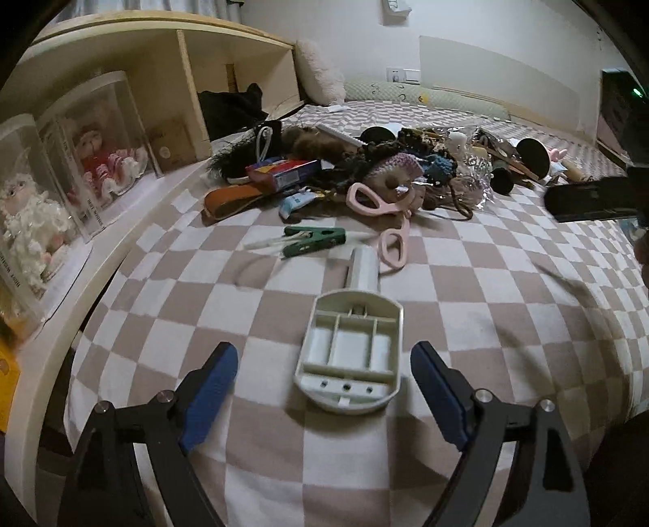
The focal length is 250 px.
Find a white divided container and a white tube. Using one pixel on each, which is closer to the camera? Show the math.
White divided container: pixel (348, 357), depth ≈ 11.7 cm
White tube: pixel (364, 267), depth ≈ 15.9 cm
Comparison: 11.7 < 15.9
Closer to the camera: white divided container
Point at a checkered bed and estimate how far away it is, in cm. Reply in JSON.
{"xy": [506, 307], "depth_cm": 14.5}
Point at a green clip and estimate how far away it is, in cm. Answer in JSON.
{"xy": [314, 239], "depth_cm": 19.5}
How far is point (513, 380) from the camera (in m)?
0.11
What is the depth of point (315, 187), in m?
0.25
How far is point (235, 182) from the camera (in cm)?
31.0
